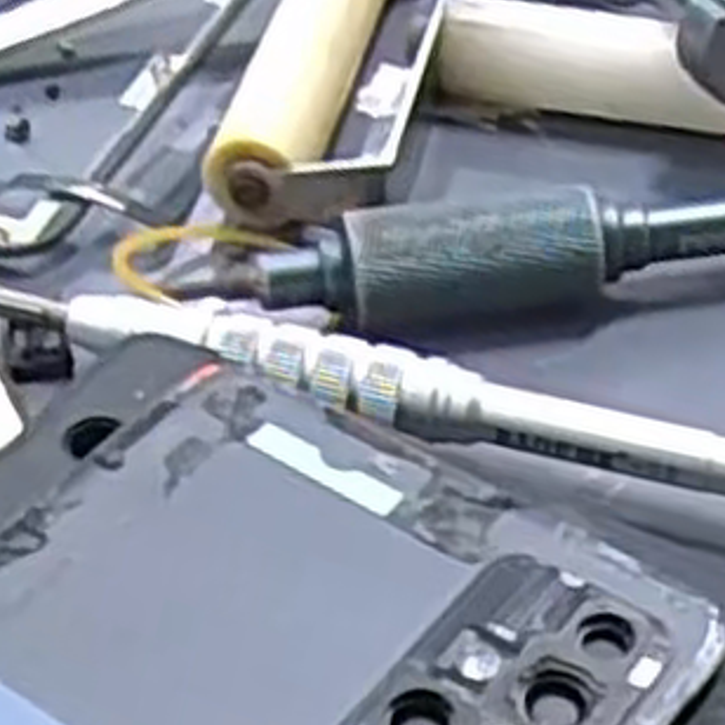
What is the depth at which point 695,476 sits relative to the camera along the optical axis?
0.196 m

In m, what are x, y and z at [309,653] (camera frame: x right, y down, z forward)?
(-0.006, 0.030, 0.167)

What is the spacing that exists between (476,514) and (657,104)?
4.01 inches

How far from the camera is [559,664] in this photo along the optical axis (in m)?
0.164

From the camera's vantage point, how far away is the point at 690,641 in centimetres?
16.4

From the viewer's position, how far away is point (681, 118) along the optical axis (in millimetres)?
259

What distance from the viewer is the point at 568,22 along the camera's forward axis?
0.258m

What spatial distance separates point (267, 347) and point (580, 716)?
0.231ft

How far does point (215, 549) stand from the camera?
179 mm

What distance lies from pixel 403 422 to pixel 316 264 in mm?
30

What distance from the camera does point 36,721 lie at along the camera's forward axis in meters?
0.161

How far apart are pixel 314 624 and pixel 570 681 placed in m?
0.028

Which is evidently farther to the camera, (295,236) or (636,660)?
(295,236)

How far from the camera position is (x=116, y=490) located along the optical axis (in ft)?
0.603

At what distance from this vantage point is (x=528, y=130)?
0.264m

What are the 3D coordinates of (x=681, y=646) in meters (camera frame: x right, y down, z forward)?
(0.033, 0.029, 0.164)

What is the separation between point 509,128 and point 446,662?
0.395 ft

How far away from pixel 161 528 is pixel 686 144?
0.390 feet

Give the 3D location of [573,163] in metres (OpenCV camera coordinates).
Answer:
(0.033, -0.031, 0.257)
